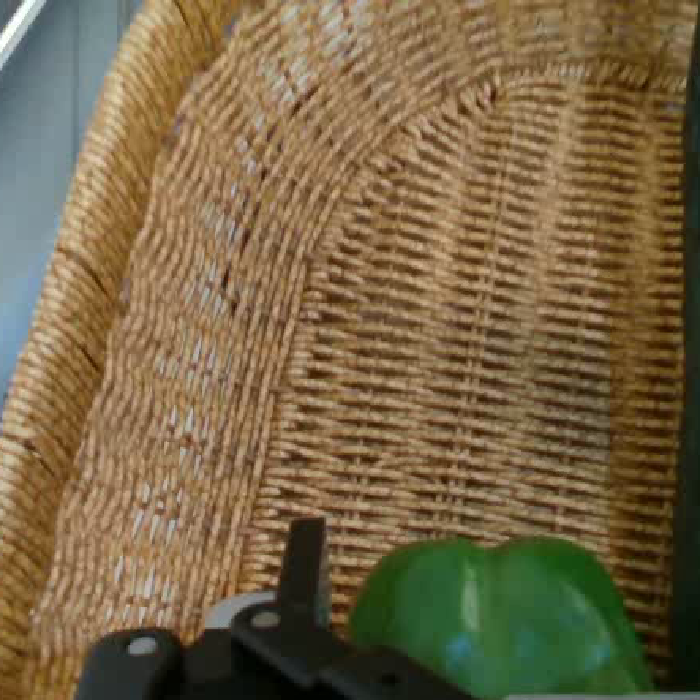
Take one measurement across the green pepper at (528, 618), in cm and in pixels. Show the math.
Physical size ≈ 5.8 cm
Edge pixels: (348, 622), (627, 617)
Size in the image = sqrt((627 - 348)^2 + (622 - 617)^2) = 279 px
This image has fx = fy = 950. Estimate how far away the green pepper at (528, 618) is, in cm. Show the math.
Distance = focal length * physical size / size in the image = 950 * 5.8 / 279 = 19.7 cm
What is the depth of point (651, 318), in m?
0.273
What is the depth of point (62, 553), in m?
0.214
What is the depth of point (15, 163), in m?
0.505
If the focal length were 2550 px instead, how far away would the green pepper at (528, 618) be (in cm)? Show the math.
Distance = focal length * physical size / size in the image = 2550 * 5.8 / 279 = 53.0 cm
